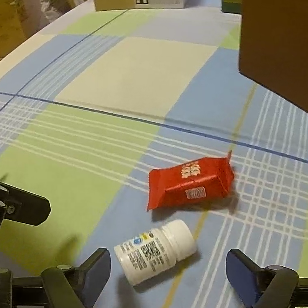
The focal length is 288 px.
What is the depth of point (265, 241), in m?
0.191
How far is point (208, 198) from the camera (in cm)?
21.7
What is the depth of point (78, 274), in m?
0.099
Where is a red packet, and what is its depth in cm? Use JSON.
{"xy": [191, 181], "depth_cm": 19.6}
